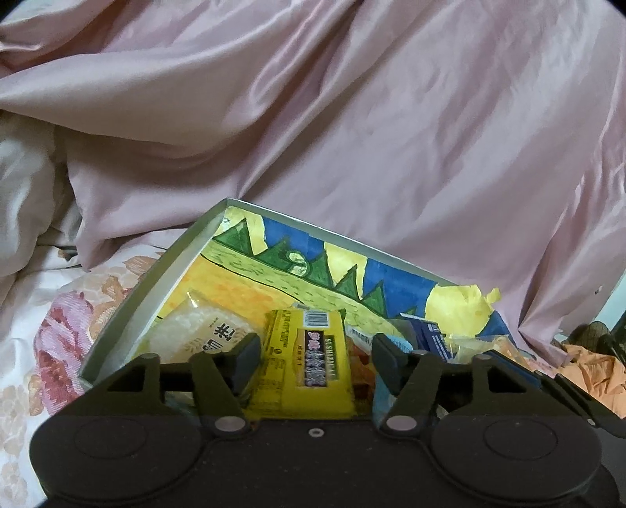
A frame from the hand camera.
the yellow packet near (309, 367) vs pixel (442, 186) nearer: yellow packet near (309, 367)
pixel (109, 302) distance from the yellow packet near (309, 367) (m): 0.158
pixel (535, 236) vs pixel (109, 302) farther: pixel (535, 236)
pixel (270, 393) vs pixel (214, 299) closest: pixel (270, 393)
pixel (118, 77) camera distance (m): 0.133
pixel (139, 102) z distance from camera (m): 0.158
